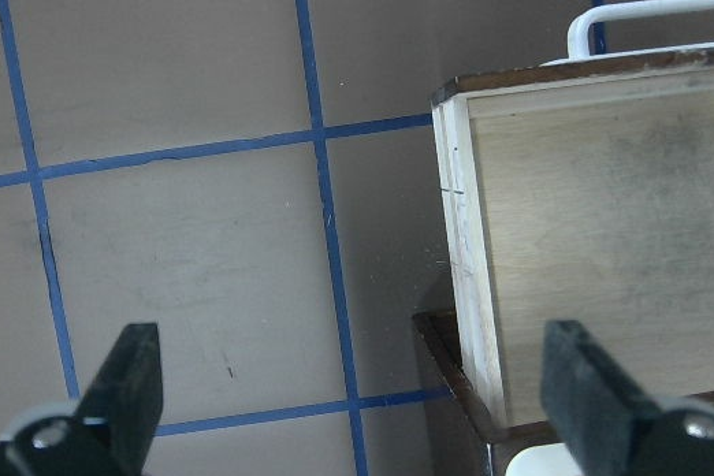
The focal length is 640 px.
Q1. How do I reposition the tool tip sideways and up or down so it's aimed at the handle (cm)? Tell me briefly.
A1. 22.5 cm right and 9.4 cm up, then it's aligned.

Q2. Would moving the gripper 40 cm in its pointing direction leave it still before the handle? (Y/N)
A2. N.

